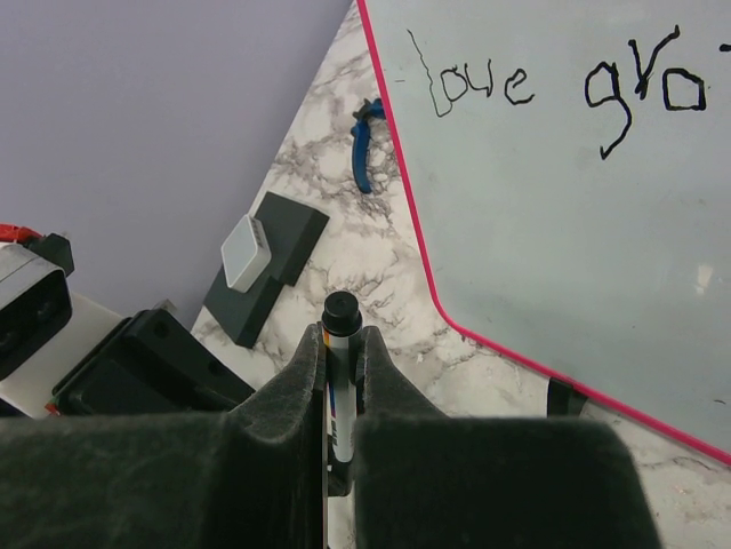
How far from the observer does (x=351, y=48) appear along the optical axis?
0.71 m

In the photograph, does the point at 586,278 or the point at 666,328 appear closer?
the point at 666,328

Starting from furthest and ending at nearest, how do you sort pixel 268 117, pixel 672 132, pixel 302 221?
pixel 268 117, pixel 302 221, pixel 672 132

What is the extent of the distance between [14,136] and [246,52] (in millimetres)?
358

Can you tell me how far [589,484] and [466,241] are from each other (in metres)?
0.25

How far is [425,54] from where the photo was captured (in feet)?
0.74

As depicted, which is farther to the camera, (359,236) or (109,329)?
(359,236)

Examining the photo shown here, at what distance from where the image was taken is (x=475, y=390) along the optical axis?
33.1 cm

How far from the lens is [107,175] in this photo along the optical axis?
659 mm

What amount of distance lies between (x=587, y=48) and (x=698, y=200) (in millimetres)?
67

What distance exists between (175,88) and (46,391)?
2.028ft

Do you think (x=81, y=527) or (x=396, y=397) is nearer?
(x=81, y=527)

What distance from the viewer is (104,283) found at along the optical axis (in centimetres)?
68.8

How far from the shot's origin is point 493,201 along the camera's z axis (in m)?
0.24

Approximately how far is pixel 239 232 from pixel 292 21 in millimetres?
409

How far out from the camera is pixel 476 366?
0.34 m

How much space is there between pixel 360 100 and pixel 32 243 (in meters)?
0.51

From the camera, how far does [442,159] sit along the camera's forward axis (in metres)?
0.26

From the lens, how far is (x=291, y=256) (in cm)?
55.1

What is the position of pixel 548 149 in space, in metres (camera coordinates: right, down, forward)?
(0.079, -0.056, 0.196)

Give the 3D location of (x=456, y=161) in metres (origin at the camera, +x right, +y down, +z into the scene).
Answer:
(0.048, -0.064, 0.247)

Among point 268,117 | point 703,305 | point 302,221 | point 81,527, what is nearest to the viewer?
point 81,527

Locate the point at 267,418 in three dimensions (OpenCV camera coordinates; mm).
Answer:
(-18, 25, 79)
